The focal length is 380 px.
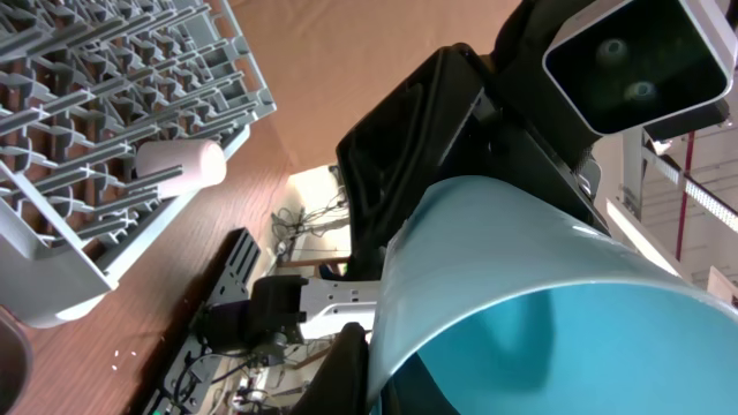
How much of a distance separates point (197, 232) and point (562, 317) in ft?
1.816

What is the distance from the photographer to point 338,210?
3.148 m

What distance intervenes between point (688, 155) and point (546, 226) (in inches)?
141.46

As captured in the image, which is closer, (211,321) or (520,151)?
(520,151)

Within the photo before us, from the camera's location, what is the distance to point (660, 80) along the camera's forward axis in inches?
4.88

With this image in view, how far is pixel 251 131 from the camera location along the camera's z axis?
80.4cm

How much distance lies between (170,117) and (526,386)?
0.477 metres

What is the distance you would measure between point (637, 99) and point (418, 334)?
12.5 cm

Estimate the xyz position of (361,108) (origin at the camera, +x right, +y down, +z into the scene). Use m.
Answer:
(-0.024, -0.235, 0.889)

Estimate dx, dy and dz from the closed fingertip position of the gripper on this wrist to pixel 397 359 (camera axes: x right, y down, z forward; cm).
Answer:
(0.5, -0.8, -3.1)

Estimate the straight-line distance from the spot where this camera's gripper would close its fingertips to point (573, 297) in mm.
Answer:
63

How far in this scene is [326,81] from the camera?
860mm

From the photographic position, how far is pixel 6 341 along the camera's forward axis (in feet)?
0.987

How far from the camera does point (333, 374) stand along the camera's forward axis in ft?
0.216

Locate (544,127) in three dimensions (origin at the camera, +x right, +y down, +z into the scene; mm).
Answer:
(72, -34, 155)

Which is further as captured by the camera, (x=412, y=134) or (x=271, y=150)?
(x=271, y=150)

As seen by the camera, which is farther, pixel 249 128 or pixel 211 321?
pixel 249 128

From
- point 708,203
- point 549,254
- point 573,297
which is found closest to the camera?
point 549,254

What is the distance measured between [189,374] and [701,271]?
439.0 centimetres

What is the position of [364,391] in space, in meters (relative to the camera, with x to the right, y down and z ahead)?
(-0.001, 0.034, 0.069)

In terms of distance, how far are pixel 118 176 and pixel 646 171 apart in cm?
403.3

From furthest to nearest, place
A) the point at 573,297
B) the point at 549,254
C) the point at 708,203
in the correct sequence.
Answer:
1. the point at 708,203
2. the point at 573,297
3. the point at 549,254

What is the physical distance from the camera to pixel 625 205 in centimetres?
365.9

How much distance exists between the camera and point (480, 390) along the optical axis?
0.117 meters

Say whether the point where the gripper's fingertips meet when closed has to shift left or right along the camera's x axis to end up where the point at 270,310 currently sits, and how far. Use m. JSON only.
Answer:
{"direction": "left", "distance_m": 0.118}

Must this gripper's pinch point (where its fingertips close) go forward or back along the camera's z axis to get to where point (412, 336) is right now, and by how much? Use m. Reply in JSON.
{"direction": "back", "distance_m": 0.031}

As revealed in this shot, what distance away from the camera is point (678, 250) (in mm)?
3489
